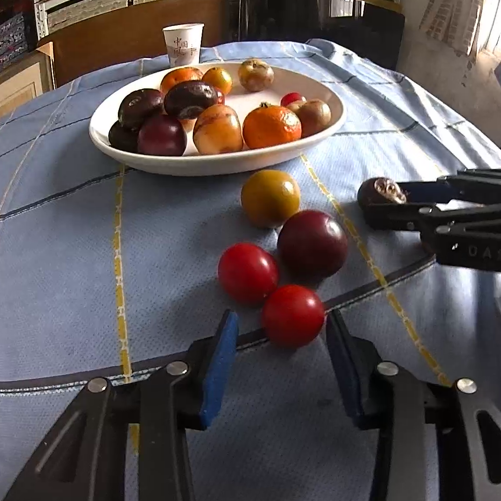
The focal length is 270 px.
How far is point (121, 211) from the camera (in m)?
0.175
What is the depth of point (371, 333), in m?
0.142
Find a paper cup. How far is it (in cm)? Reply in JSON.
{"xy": [183, 40], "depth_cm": 33.1}
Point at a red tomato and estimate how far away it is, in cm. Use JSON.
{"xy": [293, 313], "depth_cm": 11.7}
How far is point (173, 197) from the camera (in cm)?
18.7
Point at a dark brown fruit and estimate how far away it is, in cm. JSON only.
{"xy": [141, 104], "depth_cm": 17.3}
